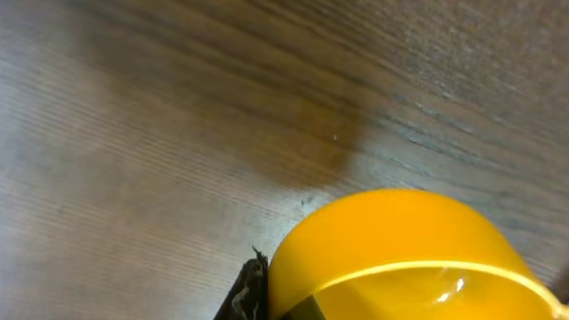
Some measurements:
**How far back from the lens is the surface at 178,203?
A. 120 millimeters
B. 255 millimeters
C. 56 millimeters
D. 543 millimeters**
A

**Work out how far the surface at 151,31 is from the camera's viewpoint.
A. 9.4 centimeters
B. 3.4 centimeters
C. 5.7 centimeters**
A

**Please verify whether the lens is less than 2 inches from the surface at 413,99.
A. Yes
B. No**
B

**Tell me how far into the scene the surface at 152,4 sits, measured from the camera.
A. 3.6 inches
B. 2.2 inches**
A

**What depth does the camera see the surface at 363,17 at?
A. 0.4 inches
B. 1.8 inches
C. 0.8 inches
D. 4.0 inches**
D

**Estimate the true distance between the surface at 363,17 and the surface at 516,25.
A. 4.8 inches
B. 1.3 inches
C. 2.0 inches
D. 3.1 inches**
C

